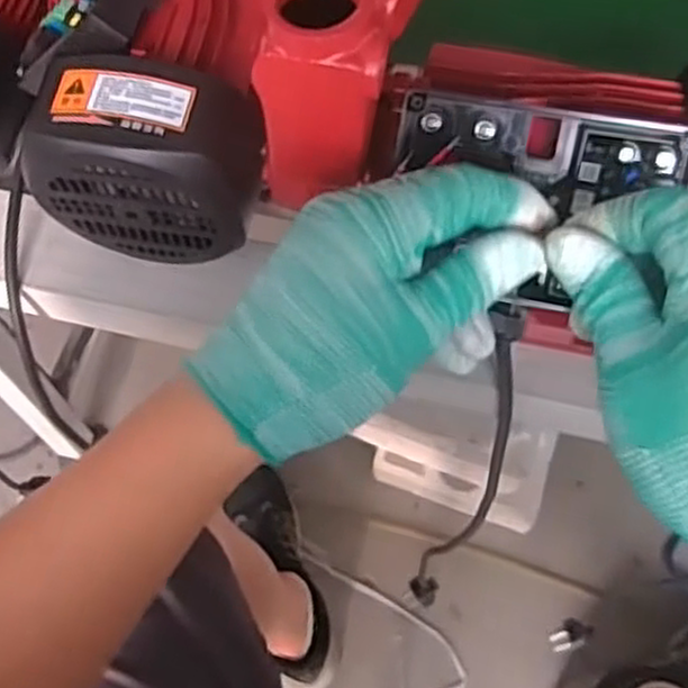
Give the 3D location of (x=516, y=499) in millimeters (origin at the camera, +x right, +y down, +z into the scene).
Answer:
(222, 198, 1119)

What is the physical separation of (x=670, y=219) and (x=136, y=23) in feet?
0.86

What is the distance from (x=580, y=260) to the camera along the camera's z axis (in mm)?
318

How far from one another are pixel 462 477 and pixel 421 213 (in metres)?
0.84

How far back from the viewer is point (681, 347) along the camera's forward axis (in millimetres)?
284

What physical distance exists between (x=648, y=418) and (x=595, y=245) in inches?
2.65

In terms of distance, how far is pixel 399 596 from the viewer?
1.12 meters

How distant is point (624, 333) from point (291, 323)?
0.394ft

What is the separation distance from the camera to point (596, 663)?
1.07 m

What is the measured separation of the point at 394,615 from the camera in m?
1.12

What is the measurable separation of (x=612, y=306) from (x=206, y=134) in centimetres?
20.2

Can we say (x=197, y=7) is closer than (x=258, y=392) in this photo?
No

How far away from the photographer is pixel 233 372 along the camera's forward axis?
30.4cm

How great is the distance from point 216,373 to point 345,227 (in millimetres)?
72

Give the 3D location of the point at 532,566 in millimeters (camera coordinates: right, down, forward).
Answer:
(239, 280, 1114)

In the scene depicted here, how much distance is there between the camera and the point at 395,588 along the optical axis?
112.8cm

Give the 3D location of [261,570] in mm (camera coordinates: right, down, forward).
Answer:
(-77, 204, 782)

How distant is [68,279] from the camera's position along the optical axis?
0.49m

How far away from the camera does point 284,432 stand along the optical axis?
307 mm
